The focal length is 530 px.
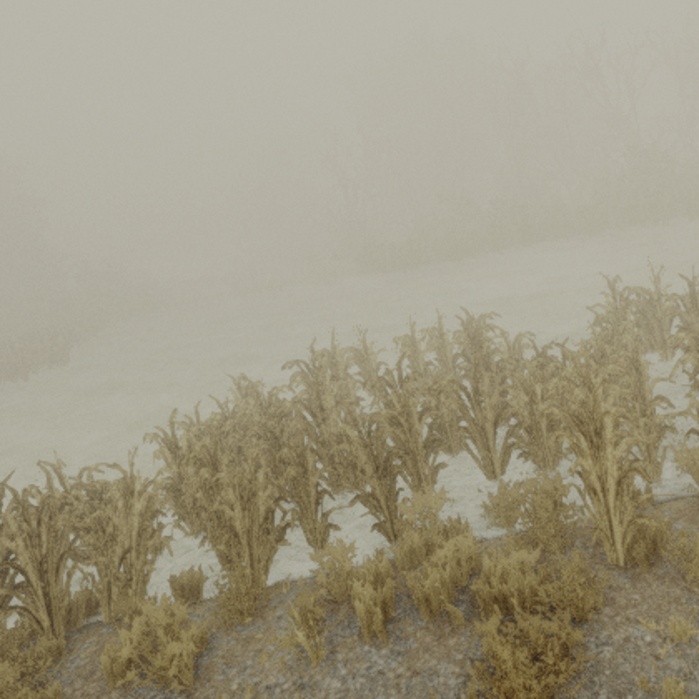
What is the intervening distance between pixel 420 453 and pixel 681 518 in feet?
10.3

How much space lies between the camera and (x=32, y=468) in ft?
49.3

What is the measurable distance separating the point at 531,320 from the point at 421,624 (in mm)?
11483

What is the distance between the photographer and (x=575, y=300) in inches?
619

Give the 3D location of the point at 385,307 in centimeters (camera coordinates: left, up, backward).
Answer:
(-159, 188, -2247)

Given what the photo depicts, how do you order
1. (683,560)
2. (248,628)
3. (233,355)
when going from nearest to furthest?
(683,560), (248,628), (233,355)

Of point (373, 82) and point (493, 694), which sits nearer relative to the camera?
point (493, 694)

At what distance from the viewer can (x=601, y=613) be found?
453 centimetres

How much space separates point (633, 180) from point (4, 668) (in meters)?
31.9

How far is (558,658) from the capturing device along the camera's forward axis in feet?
13.2

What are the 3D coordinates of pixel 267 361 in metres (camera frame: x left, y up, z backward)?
(2.76, -0.33, -19.02)

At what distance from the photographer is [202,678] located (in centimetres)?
534

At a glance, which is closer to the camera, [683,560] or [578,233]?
[683,560]

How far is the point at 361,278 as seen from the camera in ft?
107

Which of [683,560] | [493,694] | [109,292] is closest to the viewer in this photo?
[493,694]

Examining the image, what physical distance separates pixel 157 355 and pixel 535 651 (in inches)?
948

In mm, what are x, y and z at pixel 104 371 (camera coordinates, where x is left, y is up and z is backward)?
(10719, -823, -25168)

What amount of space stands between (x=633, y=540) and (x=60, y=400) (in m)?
21.7

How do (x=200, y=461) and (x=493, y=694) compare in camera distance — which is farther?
(x=200, y=461)

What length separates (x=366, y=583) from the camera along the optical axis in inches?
211
